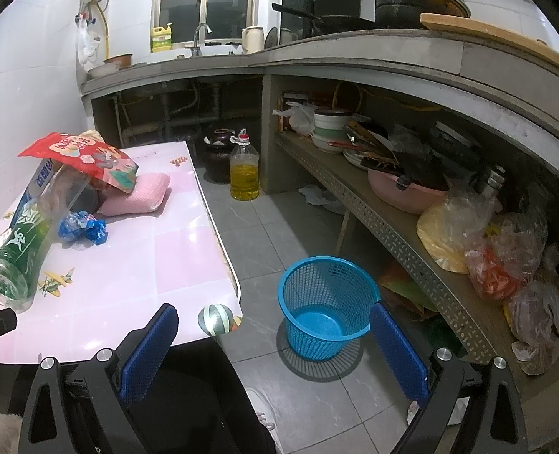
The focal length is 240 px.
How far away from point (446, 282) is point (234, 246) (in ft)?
2.609

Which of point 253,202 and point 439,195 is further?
point 253,202

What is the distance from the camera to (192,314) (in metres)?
0.183

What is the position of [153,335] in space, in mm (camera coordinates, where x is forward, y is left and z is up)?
(76, 50, -42)

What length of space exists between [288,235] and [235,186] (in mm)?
436

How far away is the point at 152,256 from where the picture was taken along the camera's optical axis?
0.235 m

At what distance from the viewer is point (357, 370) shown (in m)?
0.563

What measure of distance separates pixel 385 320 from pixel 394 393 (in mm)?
653

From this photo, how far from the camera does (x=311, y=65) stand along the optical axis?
0.579 meters

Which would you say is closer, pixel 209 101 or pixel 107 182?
pixel 107 182

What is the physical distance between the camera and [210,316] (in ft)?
0.604

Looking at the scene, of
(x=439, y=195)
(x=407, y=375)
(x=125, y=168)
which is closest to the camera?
(x=407, y=375)

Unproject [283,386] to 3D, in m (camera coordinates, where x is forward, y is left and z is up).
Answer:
(0.527, -0.015, -0.424)

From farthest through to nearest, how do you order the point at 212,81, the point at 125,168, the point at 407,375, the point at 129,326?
1. the point at 212,81
2. the point at 125,168
3. the point at 129,326
4. the point at 407,375

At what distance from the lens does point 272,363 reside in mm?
581

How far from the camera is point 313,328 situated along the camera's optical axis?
0.669 m

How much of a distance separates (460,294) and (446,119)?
649 mm

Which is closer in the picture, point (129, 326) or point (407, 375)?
point (407, 375)

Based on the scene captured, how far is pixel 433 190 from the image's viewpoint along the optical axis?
47.8 centimetres

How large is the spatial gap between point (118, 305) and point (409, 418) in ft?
2.363

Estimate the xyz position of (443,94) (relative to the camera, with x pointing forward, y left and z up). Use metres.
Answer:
(0.257, -0.256, 0.211)

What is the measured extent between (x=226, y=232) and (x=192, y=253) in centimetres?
80.9

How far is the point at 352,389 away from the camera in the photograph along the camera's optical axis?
1.690ft
